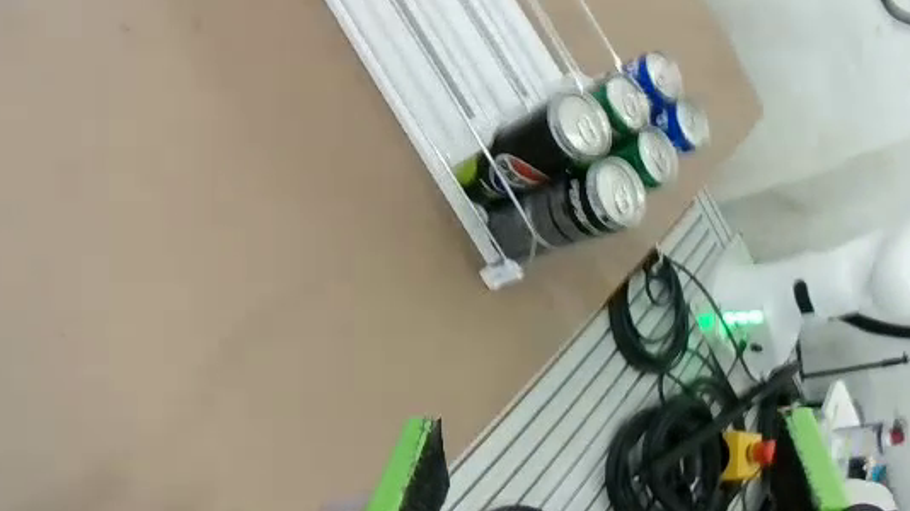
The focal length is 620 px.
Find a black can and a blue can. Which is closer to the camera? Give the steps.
Black can: at (564, 133), depth ≈ 42.8 cm
Blue can: at (682, 121), depth ≈ 54.1 cm
Comparison: 42.8 < 54.1
Answer: black can
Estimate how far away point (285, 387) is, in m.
0.405
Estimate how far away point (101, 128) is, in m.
0.357
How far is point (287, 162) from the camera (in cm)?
44.6
